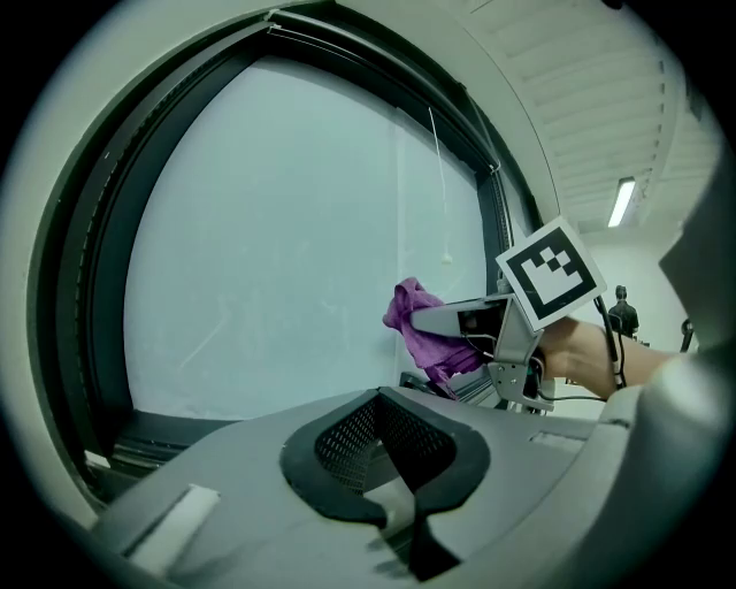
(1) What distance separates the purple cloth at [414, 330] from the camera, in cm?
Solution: Somewhere near 21.3cm.
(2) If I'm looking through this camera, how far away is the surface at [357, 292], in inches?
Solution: About 10.4in from the camera.
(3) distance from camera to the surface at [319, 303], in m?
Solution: 0.232m from the camera.
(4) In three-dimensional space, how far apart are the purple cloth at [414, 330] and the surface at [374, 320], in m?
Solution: roughly 0.081m
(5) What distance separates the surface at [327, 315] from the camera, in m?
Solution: Around 0.237m.
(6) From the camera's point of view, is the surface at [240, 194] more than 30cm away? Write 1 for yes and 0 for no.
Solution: 0
